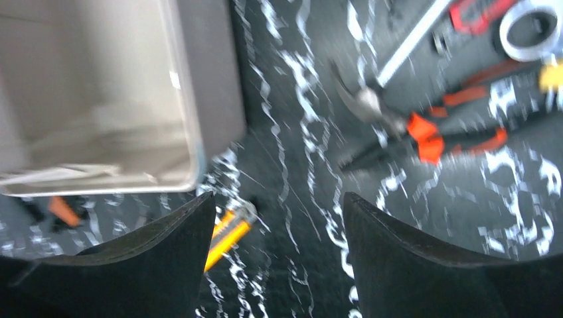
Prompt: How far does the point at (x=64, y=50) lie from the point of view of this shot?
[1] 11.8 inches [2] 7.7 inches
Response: [1] 11.8 inches

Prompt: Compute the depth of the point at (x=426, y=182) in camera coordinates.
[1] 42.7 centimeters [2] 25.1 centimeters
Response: [2] 25.1 centimeters

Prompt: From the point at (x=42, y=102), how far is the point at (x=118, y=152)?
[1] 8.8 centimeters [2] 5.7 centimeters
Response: [1] 8.8 centimeters

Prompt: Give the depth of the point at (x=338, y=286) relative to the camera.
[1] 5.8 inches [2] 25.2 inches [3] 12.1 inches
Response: [3] 12.1 inches

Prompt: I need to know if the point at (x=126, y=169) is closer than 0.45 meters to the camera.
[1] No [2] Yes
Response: [2] Yes

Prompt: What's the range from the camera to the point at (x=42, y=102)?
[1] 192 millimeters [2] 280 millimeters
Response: [2] 280 millimeters

